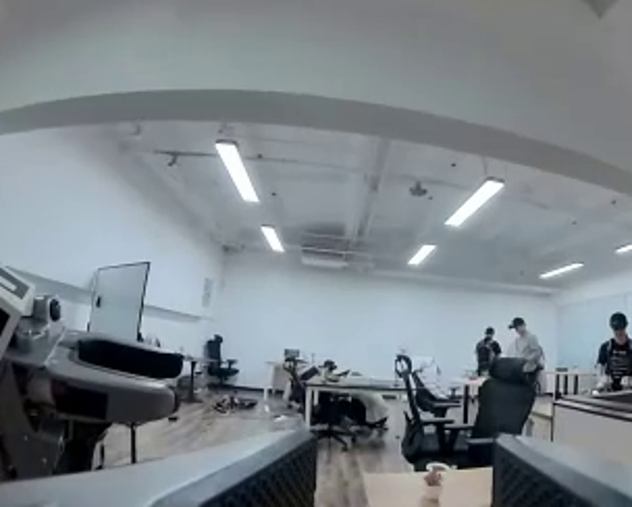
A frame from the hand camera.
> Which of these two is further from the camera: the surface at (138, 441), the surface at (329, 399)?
The surface at (329, 399)
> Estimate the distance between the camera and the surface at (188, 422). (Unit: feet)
12.7 feet
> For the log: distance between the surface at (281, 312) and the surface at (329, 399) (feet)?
7.3 feet
